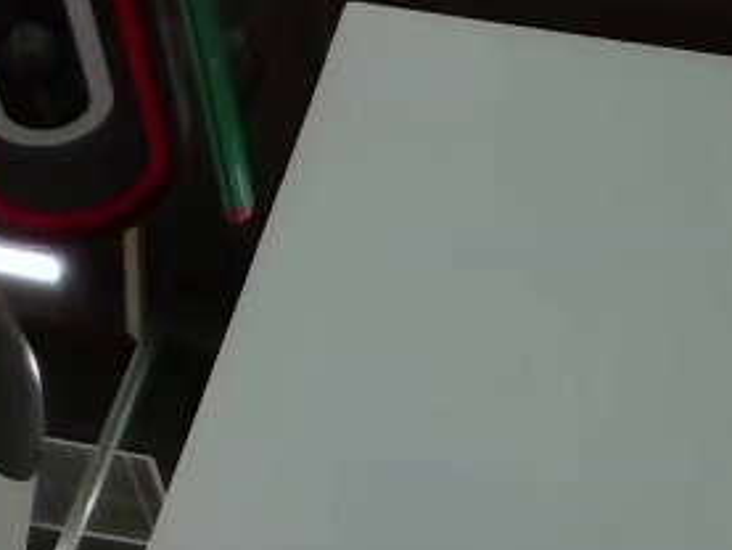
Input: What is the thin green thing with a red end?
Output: Looks like a pen or pencil
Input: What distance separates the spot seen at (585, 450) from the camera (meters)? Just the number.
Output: 0.834
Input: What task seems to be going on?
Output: It's unclear, but the gripper may be working near a large flat pale sheet or board.
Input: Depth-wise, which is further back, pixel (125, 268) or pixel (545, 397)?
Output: pixel (125, 268)
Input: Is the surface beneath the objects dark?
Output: Yes, it's dark.
